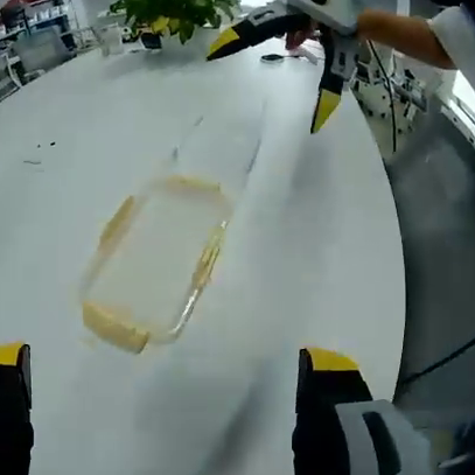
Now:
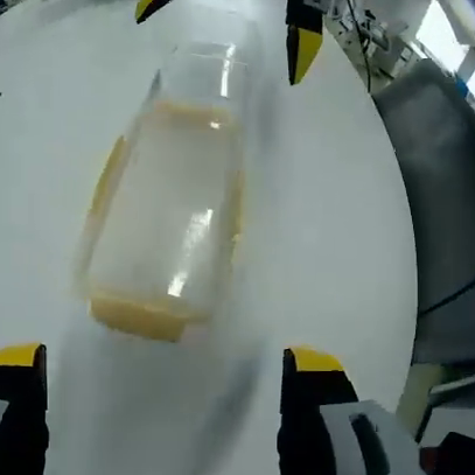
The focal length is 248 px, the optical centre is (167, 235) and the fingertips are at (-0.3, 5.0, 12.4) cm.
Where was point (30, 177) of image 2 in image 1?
[64, 216]
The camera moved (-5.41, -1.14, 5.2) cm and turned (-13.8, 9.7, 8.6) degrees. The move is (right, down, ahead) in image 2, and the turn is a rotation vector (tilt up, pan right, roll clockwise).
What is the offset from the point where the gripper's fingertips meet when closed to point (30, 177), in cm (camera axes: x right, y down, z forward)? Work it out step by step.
Match in image 1: (64, 216)
Lens distortion: too large to triangulate
Depth by eye ≈ 20.4 cm
Right of the camera ≈ -12.9 cm
Down from the camera ≈ -5.4 cm
Offset = (right, down, depth) − fingertips = (-12.9, -5.4, 20.4) − (-0.3, 5.0, 12.4) = (-12.6, -10.4, 8.0) cm
Is that point where the fingertips would close? no
